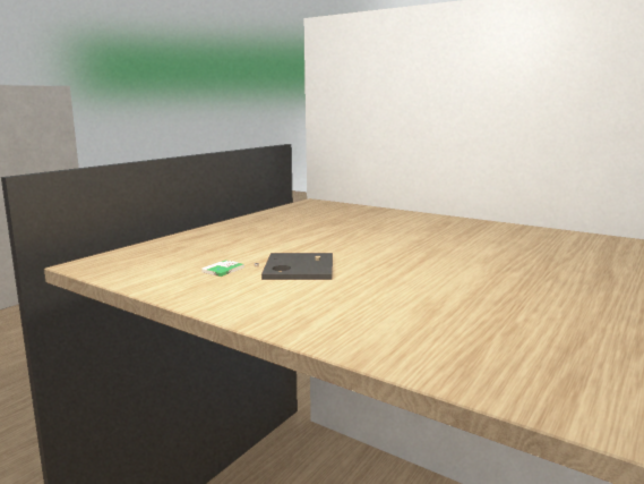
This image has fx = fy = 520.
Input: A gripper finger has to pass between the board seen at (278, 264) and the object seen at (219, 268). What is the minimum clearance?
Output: 4.3 centimeters
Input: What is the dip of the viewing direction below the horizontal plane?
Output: 15°
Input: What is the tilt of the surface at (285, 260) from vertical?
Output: 89°
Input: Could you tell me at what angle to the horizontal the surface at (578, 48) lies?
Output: 90°
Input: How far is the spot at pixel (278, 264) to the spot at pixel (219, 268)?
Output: 11.4 centimeters
